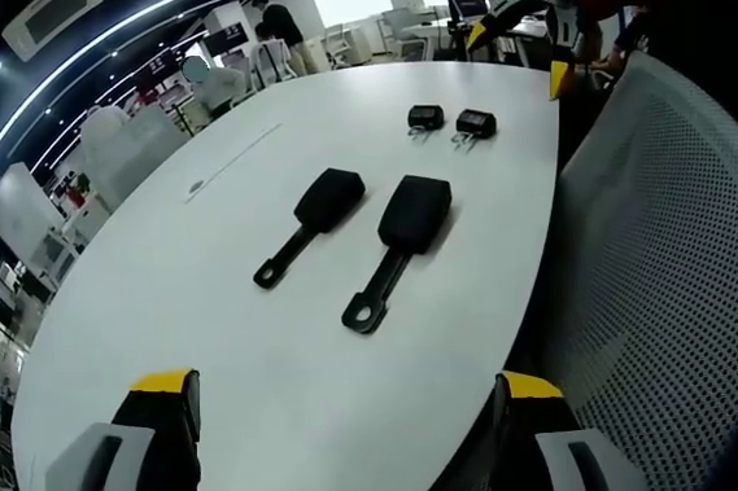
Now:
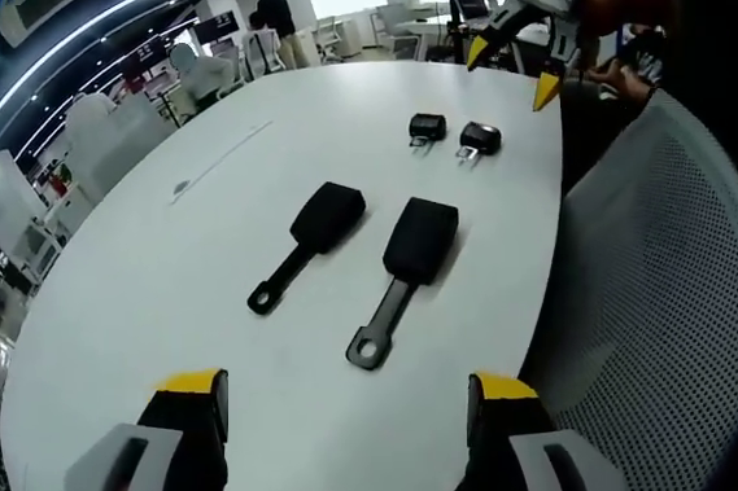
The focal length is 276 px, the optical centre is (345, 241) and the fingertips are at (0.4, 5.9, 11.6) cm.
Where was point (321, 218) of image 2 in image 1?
[322, 200]
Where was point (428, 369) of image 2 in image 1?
[423, 332]
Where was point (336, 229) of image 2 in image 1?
[337, 210]
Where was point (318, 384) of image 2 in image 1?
[315, 349]
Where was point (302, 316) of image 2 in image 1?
[304, 287]
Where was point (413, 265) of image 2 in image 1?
[407, 235]
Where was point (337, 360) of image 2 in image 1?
[334, 325]
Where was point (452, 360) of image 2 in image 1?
[447, 324]
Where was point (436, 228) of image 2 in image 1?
[429, 201]
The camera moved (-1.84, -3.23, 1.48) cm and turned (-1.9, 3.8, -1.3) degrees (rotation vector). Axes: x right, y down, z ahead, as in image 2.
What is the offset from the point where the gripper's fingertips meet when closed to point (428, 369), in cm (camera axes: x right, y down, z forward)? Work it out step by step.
In image 1: (423, 332)
Lens distortion: too large to triangulate
Depth by eye ~ 18.2 cm
Right of the camera ~ 6.1 cm
Down from the camera ~ 9.5 cm
Offset = (right, down, depth) - fingertips = (6.1, 9.5, 18.2) - (0.4, 5.9, 11.6) = (5.7, 3.6, 6.6) cm
Between the fingers? no
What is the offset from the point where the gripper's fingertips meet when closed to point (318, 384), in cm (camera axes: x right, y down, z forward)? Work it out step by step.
In image 1: (315, 349)
Lens distortion: too large to triangulate
Depth by eye ~ 19.5 cm
Right of the camera ~ -2.1 cm
Down from the camera ~ 11.2 cm
Offset = (right, down, depth) - fingertips = (-2.1, 11.2, 19.5) - (0.4, 5.9, 11.6) = (-2.5, 5.3, 7.9) cm
Between the fingers? no
